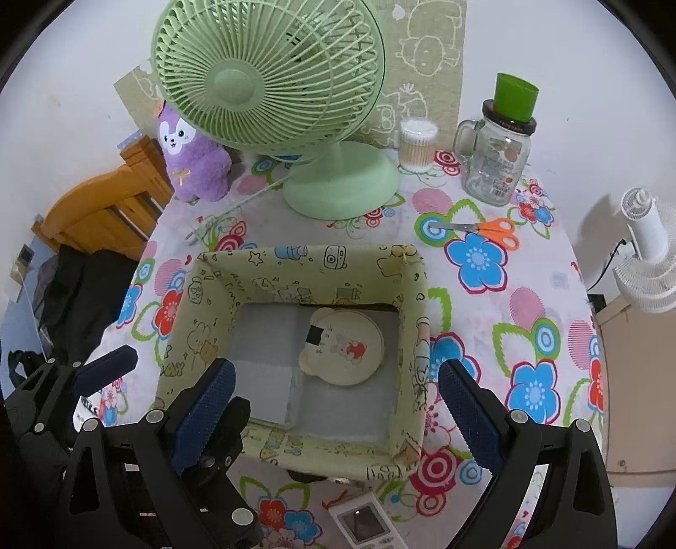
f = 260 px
distance camera the pale green fabric box near (296, 254)
Answer:
Approx. 197 mm.
Depth reading at the round cream bear-shaped case near (346, 346)?
Answer:
Approx. 237 mm.
Is the surface at (476, 154) set back farther from the camera than the flat grey-white rectangular box near (264, 388)?
Answer:
Yes.
how far away is the surface at (401, 141) from the camera in this shot
Answer:
Approx. 329 mm.
The surface at (318, 128) or the surface at (372, 311), which one's closer?
Answer:
The surface at (318, 128).
Distance from the round cream bear-shaped case near (346, 346) to the flat grey-white rectangular box near (264, 388)?
Answer:
Approx. 84 mm.
Give the 3D distance separating the surface at (372, 311) and the pale green fabric box near (296, 254).
Answer:
Approx. 102 mm.
quick check: the surface at (182, 260) or the surface at (461, 238) closer to cam?
Answer:
The surface at (461, 238).
